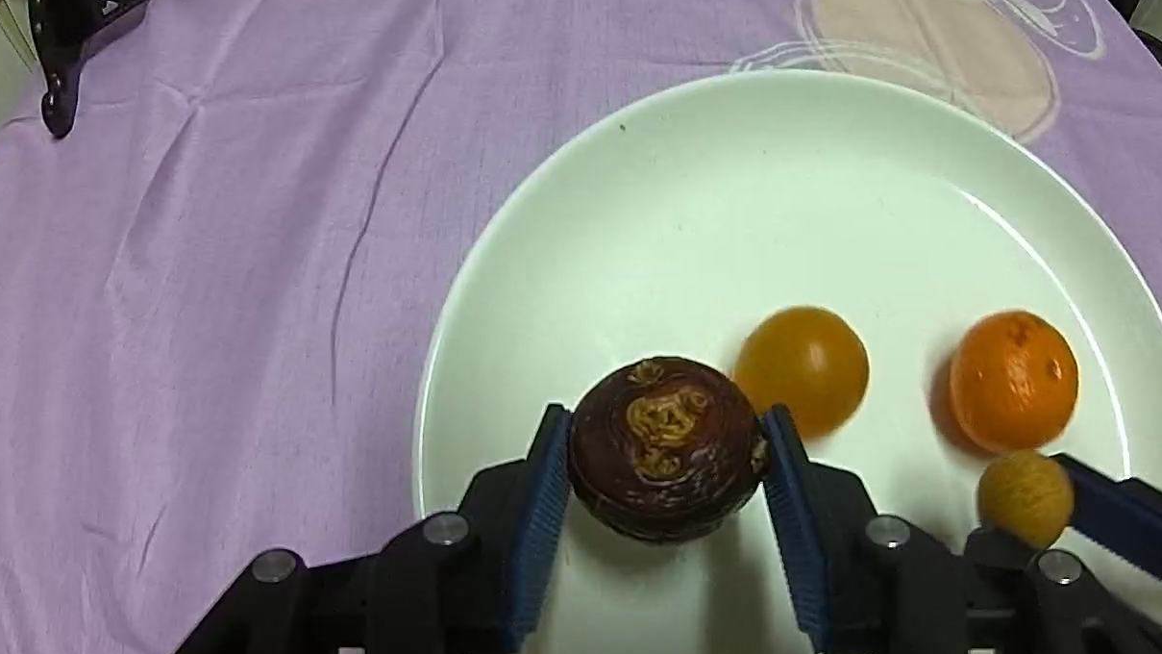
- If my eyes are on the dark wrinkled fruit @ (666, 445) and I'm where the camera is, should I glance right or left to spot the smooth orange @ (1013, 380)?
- Right
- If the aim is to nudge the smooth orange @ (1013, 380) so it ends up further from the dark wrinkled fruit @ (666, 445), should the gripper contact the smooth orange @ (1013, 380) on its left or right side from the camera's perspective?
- Left
